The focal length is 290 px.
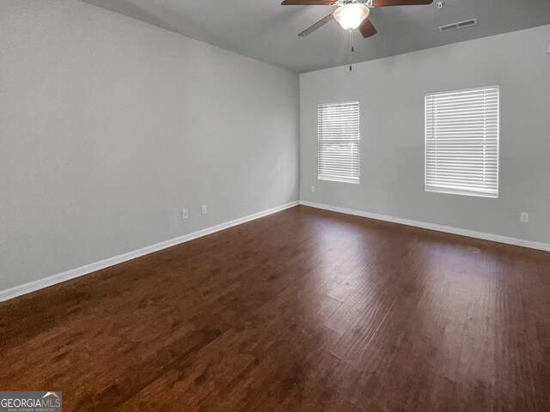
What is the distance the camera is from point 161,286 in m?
2.77

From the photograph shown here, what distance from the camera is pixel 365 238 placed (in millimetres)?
4070

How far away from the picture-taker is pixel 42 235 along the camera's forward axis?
107 inches

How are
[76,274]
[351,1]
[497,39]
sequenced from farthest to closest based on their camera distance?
1. [497,39]
2. [76,274]
3. [351,1]

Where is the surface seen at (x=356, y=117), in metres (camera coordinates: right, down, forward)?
(1.44, -1.58, 5.16)

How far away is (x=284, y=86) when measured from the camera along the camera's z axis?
544 centimetres

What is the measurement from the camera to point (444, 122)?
4.22 metres

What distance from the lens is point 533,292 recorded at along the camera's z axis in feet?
8.50

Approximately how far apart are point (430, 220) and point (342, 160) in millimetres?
1827

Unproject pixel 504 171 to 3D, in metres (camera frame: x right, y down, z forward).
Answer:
(2.98, -0.45, 3.77)

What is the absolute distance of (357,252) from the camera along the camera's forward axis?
3545mm

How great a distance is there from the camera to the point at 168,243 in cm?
380

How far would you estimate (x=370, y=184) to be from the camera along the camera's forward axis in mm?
5062

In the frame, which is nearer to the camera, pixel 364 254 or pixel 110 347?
pixel 110 347

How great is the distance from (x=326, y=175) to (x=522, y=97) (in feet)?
9.97

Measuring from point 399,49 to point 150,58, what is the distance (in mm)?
3378

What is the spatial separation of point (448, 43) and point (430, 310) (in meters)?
3.61

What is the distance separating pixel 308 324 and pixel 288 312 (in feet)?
0.68

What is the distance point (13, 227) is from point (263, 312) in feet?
7.57

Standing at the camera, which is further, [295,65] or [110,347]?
[295,65]

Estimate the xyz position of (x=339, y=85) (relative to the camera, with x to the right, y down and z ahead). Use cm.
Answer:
(115, -218, 524)

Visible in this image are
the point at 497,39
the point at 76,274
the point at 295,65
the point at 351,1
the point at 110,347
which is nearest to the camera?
the point at 110,347

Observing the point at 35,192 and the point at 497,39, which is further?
the point at 497,39
